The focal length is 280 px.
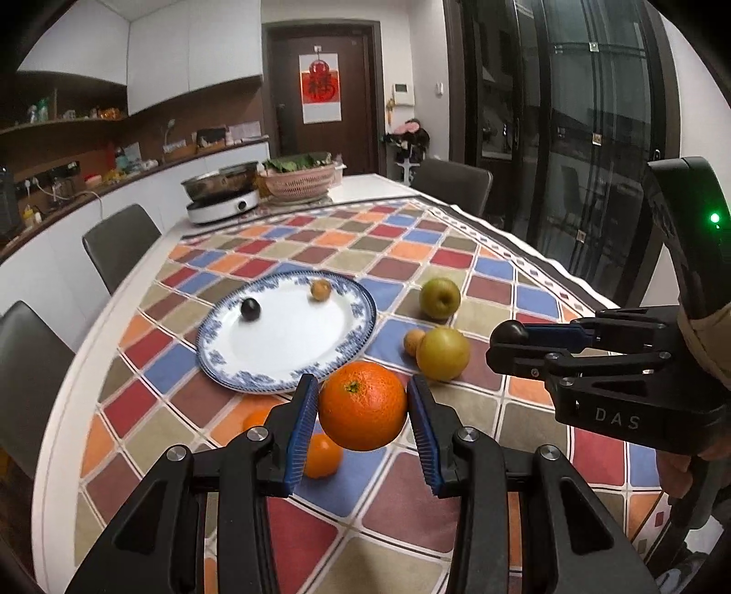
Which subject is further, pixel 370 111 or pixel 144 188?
pixel 370 111

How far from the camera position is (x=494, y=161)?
1.790 m

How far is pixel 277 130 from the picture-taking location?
189.3 cm

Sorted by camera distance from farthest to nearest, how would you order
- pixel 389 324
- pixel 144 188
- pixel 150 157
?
pixel 150 157 → pixel 144 188 → pixel 389 324

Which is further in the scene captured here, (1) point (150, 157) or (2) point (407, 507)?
(1) point (150, 157)

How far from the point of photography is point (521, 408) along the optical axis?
21.7 centimetres

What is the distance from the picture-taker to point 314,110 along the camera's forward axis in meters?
1.920

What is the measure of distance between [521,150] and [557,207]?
1.415 ft

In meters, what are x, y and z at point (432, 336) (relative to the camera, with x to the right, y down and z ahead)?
(0.061, 0.022, 0.240)

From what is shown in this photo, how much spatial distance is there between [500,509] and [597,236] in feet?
4.815

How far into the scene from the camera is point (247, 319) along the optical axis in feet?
1.095

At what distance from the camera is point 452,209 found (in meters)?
0.695

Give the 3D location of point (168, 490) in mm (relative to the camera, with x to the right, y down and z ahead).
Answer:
(-50, 46, 48)

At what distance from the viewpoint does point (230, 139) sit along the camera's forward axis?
65.00 inches

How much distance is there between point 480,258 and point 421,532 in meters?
0.430

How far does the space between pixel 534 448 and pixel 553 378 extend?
0.412 feet

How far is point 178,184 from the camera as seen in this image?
1518mm
